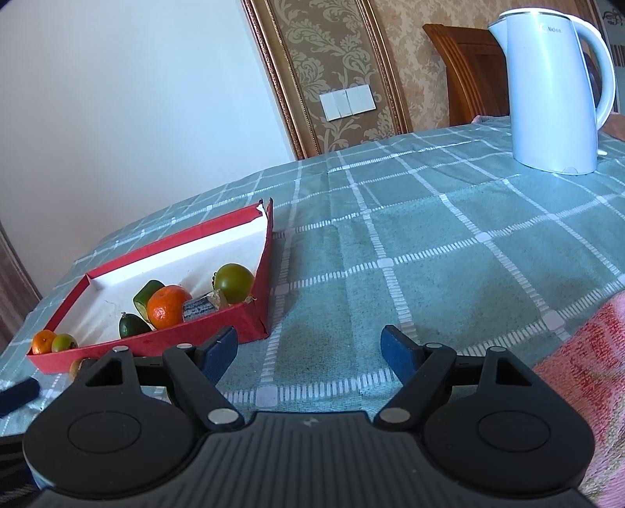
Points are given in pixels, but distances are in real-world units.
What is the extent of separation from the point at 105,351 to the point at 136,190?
32.72 inches

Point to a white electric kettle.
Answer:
(550, 90)

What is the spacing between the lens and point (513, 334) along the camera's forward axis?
13.4 centimetres

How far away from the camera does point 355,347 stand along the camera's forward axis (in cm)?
16.9

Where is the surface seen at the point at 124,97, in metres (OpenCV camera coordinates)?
(-0.601, -0.529, 0.695)

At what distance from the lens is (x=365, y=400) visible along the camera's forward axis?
137 mm

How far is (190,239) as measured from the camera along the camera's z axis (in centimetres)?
35.0

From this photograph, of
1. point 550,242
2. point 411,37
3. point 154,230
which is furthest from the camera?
point 411,37

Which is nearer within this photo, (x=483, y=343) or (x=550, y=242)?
(x=483, y=343)

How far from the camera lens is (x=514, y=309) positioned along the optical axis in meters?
0.148

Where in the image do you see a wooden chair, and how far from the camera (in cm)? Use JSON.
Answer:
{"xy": [469, 74], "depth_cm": 77.5}

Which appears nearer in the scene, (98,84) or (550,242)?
(550,242)

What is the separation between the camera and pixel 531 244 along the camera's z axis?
0.613 ft

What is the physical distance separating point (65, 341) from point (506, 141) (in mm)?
718

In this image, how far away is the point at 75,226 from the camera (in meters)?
0.811

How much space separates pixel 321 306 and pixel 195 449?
0.167 meters

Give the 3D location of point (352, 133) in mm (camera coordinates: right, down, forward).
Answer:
(133, -401, 857)

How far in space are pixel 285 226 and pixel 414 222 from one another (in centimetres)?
15.3

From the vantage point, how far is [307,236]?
0.309 metres
